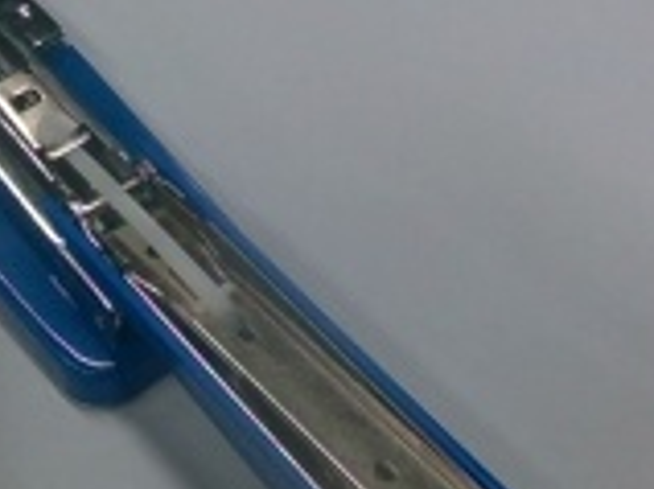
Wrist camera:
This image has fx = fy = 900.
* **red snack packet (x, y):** No red snack packet visible.
* **depth reading for the spot at pixel (76, 137) (cm):** 17.6
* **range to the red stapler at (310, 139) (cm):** No red stapler in view.
* **stapler pixel:** (195, 289)
* **the spot at pixel (586, 145) depth estimate (cm):** 23.2
